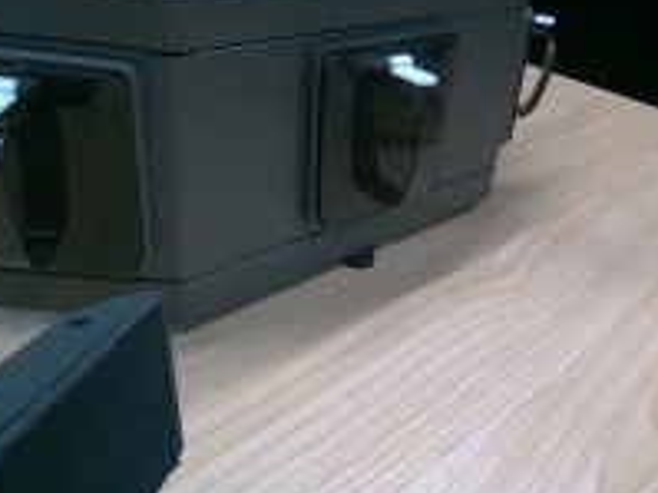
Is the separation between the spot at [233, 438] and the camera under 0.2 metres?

No.

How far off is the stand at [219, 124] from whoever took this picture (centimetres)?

29.2

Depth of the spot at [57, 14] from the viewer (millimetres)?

263

